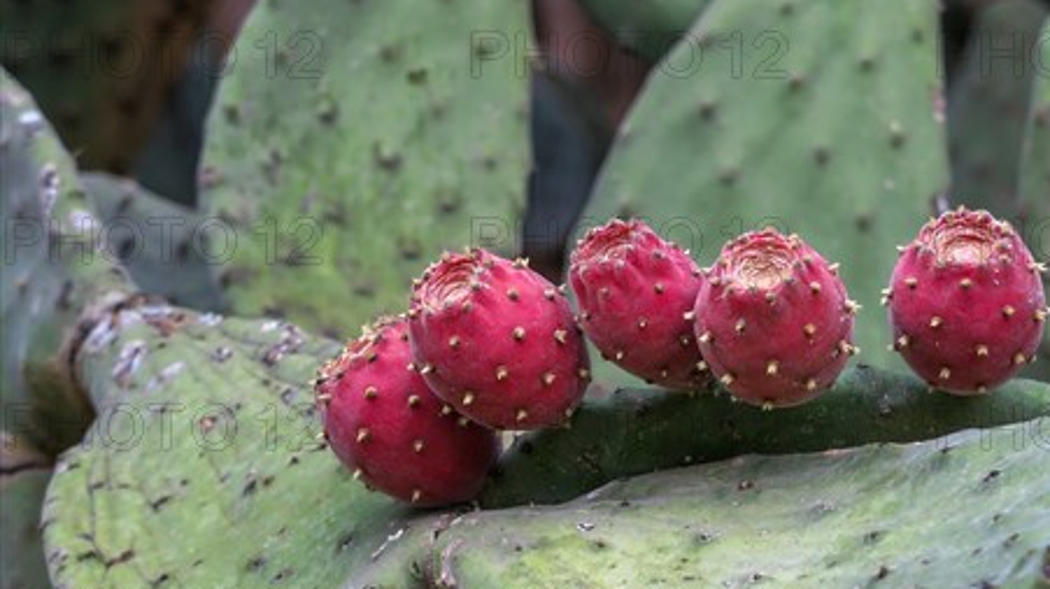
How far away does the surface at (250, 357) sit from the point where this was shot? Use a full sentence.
The estimated depth of the surface at (250, 357) from the camera is 1207 millimeters.
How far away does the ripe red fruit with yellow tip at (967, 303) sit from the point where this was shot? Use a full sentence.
The estimated depth of the ripe red fruit with yellow tip at (967, 303) from the camera is 1017 millimeters.
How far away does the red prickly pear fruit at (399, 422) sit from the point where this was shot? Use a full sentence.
The estimated depth of the red prickly pear fruit at (399, 422) from the camera is 1049 millimeters.
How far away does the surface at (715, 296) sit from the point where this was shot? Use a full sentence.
The estimated depth of the surface at (715, 296) from the camera is 999 millimeters.
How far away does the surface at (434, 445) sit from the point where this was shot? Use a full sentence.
The estimated depth of the surface at (434, 445) from the camera is 1055 millimeters.
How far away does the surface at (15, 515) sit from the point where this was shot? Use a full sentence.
The estimated depth of the surface at (15, 515) from the camera is 1252 millimeters.
